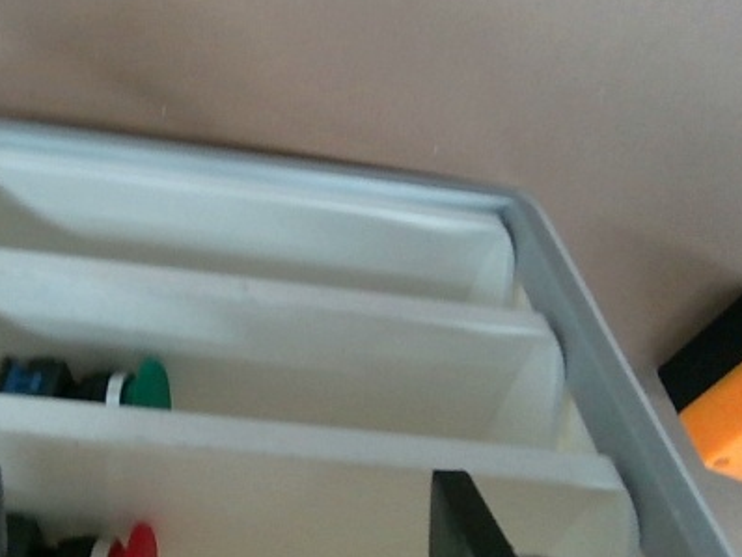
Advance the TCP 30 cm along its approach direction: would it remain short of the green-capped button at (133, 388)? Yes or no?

no

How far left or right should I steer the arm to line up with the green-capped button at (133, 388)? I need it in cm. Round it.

left by 4

